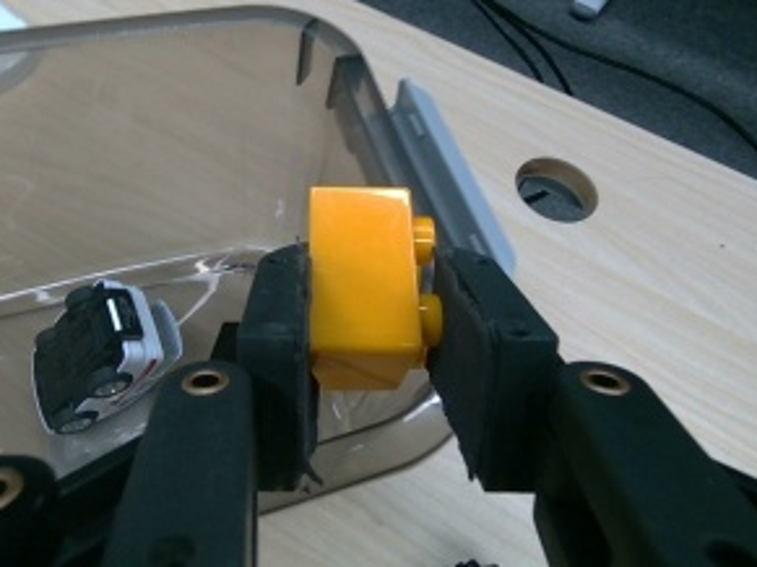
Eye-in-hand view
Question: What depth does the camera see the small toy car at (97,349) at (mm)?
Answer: 211 millimetres

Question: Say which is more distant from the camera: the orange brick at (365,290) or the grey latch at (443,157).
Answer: The grey latch

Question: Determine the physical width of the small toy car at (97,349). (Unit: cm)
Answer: 4.5 centimetres

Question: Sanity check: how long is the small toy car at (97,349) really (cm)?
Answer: 6.4 centimetres

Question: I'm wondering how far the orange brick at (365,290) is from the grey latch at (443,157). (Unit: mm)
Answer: 99 millimetres

